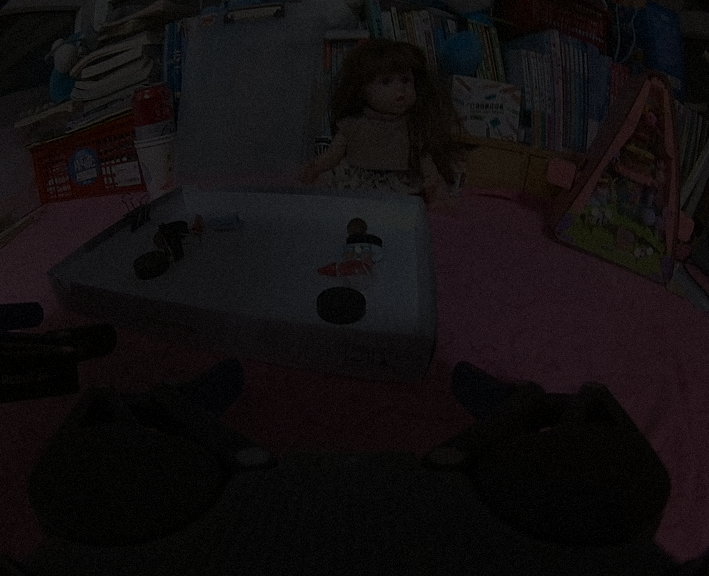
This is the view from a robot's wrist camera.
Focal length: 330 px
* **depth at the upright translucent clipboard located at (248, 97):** 411 mm
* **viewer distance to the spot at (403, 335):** 153 mm
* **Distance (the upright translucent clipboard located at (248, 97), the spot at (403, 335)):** 428 mm
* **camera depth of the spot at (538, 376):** 177 mm
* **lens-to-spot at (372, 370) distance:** 168 mm
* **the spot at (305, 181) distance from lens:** 409 mm
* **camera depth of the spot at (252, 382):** 167 mm
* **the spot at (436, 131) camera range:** 392 mm
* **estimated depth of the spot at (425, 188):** 400 mm
